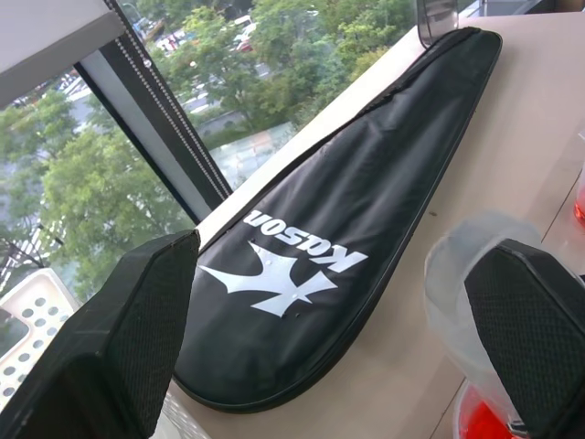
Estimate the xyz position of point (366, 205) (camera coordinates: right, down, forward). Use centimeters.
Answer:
(7.9, -1.8, 39.7)

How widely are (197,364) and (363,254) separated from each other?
180mm

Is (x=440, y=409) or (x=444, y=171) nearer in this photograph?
(x=440, y=409)

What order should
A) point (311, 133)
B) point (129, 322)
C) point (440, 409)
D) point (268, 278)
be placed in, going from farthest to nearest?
point (311, 133), point (268, 278), point (440, 409), point (129, 322)

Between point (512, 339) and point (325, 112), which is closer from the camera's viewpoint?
point (512, 339)

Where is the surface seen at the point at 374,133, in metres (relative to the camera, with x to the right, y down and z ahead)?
(0.104, -0.115, 0.472)

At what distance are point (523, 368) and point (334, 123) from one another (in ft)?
1.718

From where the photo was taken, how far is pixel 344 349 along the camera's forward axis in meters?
0.297

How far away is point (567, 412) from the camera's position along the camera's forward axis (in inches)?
2.46

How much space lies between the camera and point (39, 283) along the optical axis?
27.5cm

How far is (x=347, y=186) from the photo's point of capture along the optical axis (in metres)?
0.425

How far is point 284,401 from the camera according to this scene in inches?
11.22

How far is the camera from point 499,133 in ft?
1.383

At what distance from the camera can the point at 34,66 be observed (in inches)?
16.57

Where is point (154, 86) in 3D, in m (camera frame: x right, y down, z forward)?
(-0.229, -0.225, 0.603)

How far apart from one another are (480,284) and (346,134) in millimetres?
416

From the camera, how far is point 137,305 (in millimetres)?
66

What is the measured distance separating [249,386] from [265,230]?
177 millimetres

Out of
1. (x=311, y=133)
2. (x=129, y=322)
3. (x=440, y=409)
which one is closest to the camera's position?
(x=129, y=322)

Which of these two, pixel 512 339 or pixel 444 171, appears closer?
pixel 512 339

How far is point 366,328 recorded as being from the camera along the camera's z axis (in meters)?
0.308

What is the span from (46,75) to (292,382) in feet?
1.451

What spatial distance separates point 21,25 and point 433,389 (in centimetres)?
56.2
